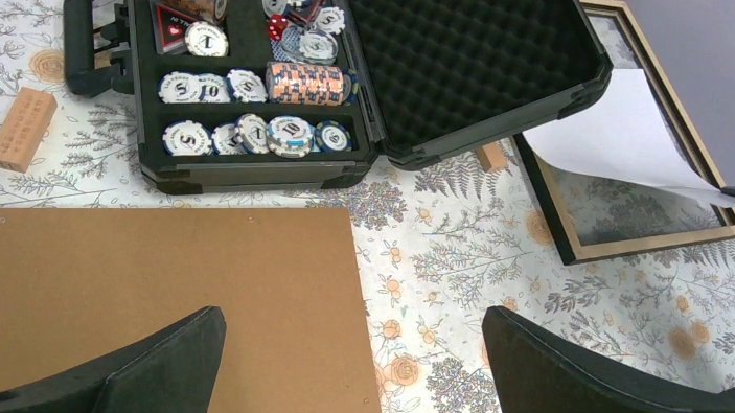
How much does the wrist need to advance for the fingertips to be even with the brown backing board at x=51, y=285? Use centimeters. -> 12 centimeters.
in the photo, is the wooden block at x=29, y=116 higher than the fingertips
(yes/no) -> Yes.
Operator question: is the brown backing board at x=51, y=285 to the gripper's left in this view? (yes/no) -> Yes.
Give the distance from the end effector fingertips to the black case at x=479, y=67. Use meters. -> 0.36 meters.
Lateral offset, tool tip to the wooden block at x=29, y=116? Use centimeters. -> 28 centimeters left.
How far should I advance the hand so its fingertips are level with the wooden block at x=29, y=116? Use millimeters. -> 249 millimeters.
